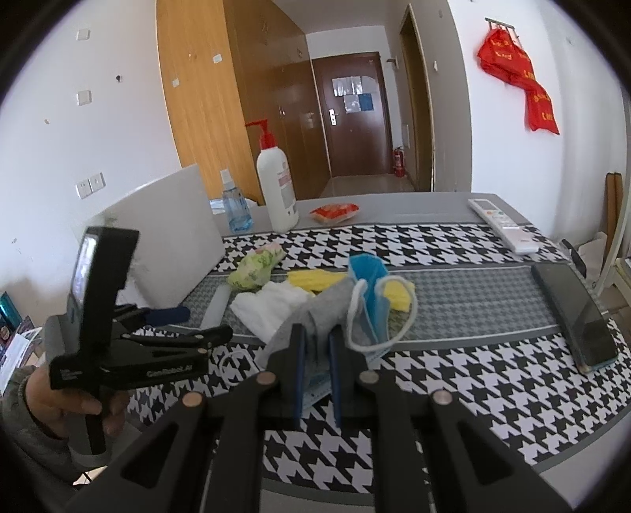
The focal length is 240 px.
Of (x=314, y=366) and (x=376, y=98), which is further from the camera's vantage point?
(x=376, y=98)

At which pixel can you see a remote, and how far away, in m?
[501,225], 0.283 m

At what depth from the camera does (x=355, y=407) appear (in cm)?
6.4

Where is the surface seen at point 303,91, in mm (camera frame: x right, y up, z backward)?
(-145, 2151, -2366)

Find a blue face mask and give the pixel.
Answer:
[371, 292]

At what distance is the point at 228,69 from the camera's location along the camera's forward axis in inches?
39.82

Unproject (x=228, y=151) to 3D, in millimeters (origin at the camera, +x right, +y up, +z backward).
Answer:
(-555, 749, -1344)

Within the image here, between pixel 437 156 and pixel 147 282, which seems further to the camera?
pixel 437 156

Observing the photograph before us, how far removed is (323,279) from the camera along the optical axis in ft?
0.808

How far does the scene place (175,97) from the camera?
112.9cm

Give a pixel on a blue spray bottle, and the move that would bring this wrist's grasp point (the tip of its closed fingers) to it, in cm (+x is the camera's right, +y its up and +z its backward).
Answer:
(235, 209), offset (-15.9, 15.2, -31.7)

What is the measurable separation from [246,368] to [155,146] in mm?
1645

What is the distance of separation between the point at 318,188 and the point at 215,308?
9.454ft

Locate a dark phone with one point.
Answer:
(576, 316)

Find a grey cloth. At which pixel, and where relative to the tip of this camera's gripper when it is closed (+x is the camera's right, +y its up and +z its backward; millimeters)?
[327,308], offset (5, 17, 14)

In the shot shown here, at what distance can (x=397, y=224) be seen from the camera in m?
0.377

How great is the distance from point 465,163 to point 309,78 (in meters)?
2.748

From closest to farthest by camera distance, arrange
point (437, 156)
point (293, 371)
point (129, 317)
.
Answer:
1. point (293, 371)
2. point (129, 317)
3. point (437, 156)

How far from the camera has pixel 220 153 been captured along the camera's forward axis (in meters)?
1.359

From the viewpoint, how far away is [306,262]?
0.326 m

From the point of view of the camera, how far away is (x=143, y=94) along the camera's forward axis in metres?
0.945

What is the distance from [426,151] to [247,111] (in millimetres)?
1969
